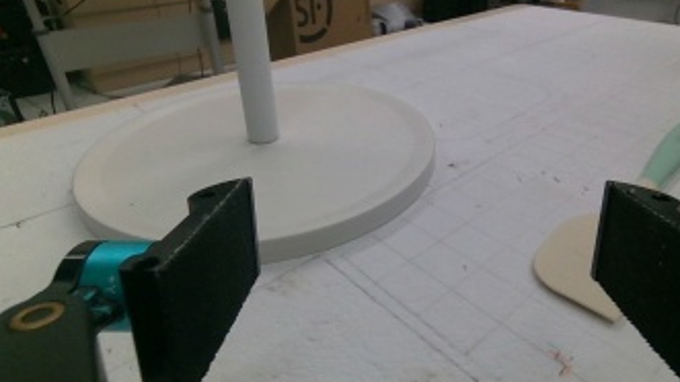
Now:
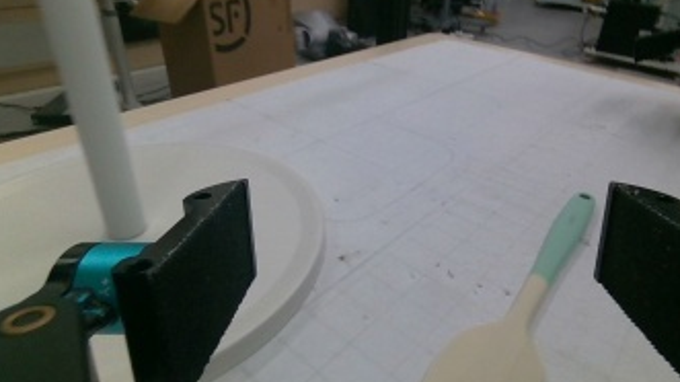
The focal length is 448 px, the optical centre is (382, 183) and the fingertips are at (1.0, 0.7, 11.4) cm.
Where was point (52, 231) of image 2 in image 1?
[205, 138]
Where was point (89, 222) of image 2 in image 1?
[235, 132]
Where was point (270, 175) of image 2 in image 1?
[382, 105]
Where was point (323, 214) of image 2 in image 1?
[432, 133]
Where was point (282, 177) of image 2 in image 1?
[392, 106]
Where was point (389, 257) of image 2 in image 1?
[495, 166]
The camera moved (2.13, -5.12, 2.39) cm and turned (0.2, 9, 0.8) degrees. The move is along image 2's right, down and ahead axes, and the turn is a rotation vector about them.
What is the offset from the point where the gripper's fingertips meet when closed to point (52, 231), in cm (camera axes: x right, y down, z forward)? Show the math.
Same point in image 1: (205, 138)
Lens distortion: small
Corrected for the turn = (205, 138) rotated by (-0.2, -9, -0.8) degrees = (117, 139)
Disparity in y = 139 - 231 = -92 px
Pixels from centre = 139 - 183 = -44 px
Depth = (focal length * move down - pixels from centre * move ahead) / disparity = (448 * (-5.12) - (-44) * 2.39) / (-92) = (-2293.76 - (-105.16)) / (-92) = -2188.6 / (-92) = 23.8 cm
Right of the camera ≈ -17.8 cm
Down from the camera ≈ 2.6 cm
From the fingertips = (right, down, depth) - fingertips = (-17.8, 2.6, 23.8) - (1.0, 0.7, 11.4) = (-18.8, 1.9, 12.4) cm
Between the fingers? no
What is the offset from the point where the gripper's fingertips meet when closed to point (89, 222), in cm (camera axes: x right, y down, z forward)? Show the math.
Same point in image 1: (235, 132)
Lens distortion: small
Corrected for the turn = (235, 132) rotated by (-0.2, -9, -0.8) degrees = (151, 133)
Disparity in y = 133 - 222 = -89 px
Pixels from centre = 133 - 183 = -50 px
Depth = (focal length * move down - pixels from centre * move ahead) / disparity = (448 * (-5.12) - (-50) * 2.39) / (-89) = (-2293.76 - (-119.5)) / (-89) = -2174.26 / (-89) = 24.4 cm
Right of the camera ≈ -16.1 cm
Down from the camera ≈ 2.2 cm
From the fingertips = (right, down, depth) - fingertips = (-16.1, 2.2, 24.4) - (1.0, 0.7, 11.4) = (-17.1, 1.5, 13.0) cm
Between the fingers? no
